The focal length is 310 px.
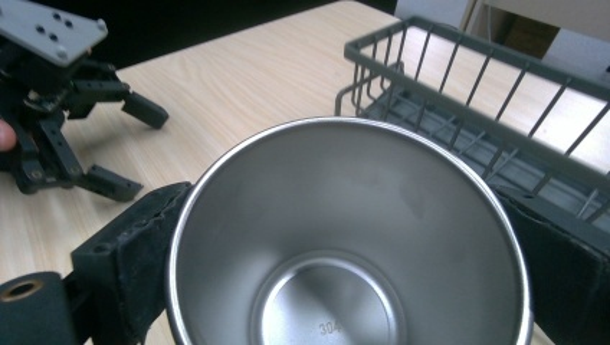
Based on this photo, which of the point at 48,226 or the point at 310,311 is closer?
the point at 310,311

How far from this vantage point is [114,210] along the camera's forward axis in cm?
25.7

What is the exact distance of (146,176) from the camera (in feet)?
0.931

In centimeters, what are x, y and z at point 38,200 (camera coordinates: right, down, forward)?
(-22.5, 2.4, 26.2)

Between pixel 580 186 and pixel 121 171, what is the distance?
1.306 feet

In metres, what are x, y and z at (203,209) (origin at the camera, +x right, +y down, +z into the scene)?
(-0.025, 0.009, 0.076)

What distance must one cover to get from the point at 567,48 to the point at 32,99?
240.6 centimetres

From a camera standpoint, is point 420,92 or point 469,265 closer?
point 469,265

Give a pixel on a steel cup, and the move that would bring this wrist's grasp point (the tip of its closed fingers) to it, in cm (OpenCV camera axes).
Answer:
[353, 237], offset (0.8, 1.6, -0.7)

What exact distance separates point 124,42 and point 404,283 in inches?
28.08

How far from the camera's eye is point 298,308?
10.0cm

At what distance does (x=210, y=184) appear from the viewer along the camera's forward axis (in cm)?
7.7

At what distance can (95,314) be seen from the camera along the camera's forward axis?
0.191ft

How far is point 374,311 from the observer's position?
0.324ft

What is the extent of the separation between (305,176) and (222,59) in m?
0.384

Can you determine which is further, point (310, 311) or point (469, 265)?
point (310, 311)

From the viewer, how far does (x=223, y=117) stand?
0.342 meters

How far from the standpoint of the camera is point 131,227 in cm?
6.3
